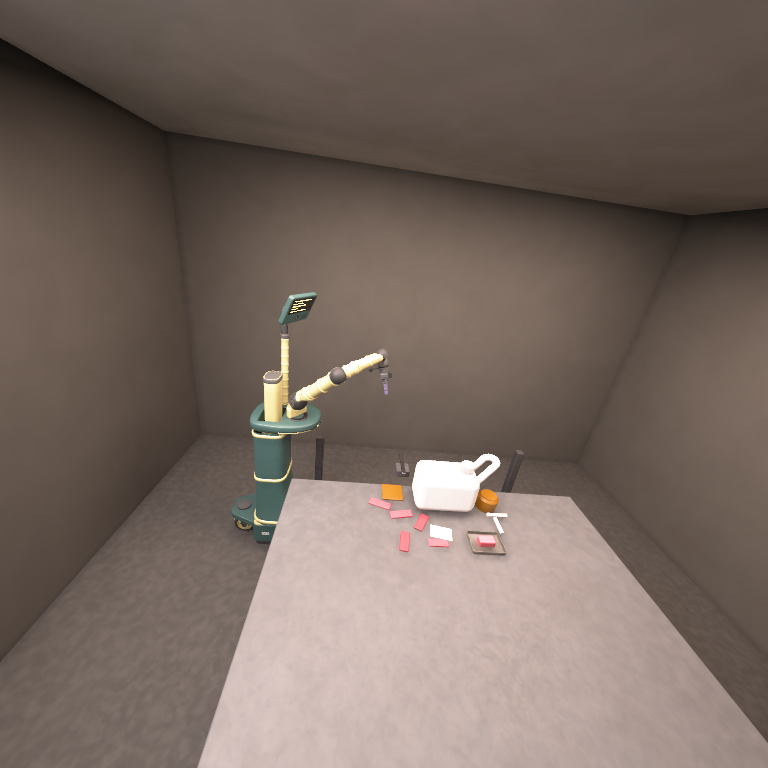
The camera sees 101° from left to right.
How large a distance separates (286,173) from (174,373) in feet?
6.40

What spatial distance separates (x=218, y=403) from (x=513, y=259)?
3.23 metres

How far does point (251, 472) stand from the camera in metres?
2.99

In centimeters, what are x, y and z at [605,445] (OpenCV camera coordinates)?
(243.3, 67.6, 345.0)

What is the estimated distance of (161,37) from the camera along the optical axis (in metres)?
1.15

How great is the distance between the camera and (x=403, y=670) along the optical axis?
3.716ft

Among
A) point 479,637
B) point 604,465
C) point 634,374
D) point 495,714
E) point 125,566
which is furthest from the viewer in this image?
point 604,465

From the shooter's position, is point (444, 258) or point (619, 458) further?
point (619, 458)

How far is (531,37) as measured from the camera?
0.90 m

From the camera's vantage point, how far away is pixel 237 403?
3300mm

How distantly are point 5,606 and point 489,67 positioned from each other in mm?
3148

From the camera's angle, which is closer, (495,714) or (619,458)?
(495,714)

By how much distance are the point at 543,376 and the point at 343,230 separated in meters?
2.48

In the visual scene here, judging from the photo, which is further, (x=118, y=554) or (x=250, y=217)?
(x=250, y=217)

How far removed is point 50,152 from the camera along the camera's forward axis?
155.8cm

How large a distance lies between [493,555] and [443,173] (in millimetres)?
2712

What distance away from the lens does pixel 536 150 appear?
174.9 centimetres

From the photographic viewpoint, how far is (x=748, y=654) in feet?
6.66

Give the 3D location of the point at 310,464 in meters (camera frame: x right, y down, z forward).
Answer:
(-0.748, 0.820, 3.198)

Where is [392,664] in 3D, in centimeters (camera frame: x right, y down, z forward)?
(3.1, 102.3, 114.5)

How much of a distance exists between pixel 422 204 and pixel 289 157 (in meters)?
1.11

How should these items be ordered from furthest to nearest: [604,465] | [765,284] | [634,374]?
[604,465]
[634,374]
[765,284]

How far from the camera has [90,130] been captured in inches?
69.38
